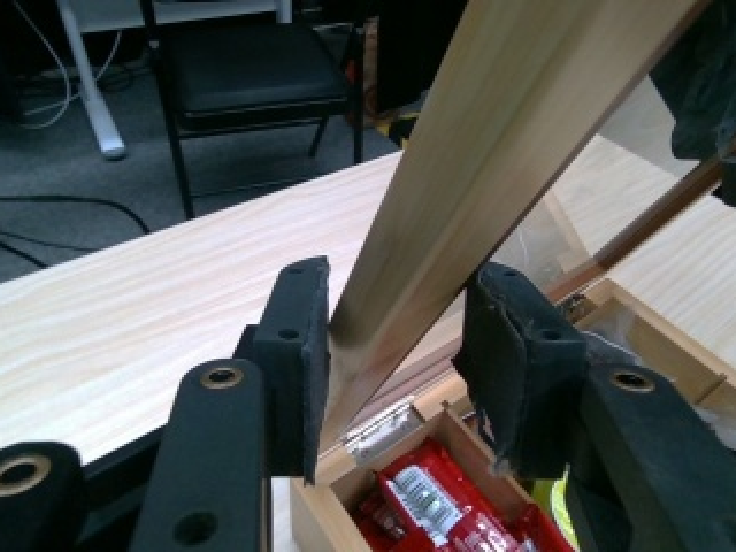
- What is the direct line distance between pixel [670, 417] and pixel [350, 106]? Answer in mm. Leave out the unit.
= 1139
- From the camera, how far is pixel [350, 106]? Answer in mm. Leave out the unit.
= 1126
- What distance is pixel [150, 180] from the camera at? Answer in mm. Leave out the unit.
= 1466
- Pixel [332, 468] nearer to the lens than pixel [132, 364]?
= Yes
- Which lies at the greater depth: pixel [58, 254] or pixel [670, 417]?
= pixel [58, 254]
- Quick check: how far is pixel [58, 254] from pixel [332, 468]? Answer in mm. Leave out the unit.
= 1266
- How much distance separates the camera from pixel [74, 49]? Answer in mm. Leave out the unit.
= 1551
